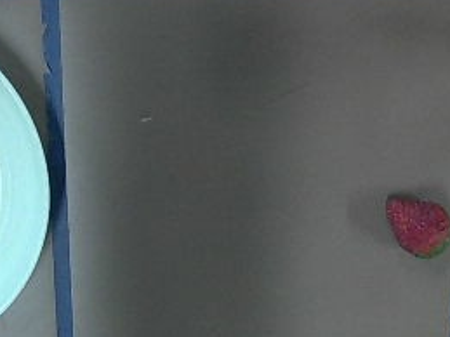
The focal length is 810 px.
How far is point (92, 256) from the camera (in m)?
0.478
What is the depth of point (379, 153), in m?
0.462
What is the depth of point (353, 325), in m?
0.494
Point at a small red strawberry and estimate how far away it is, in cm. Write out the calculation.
Pixel: (421, 224)
Endpoints: (420, 200), (420, 256)
Apparent size = 256 − 200 = 56 px
True size ≈ 3.1 cm
Depth = focal length × true size ÷ apparent size = 810 × 3.1 ÷ 56 = 44.8 cm
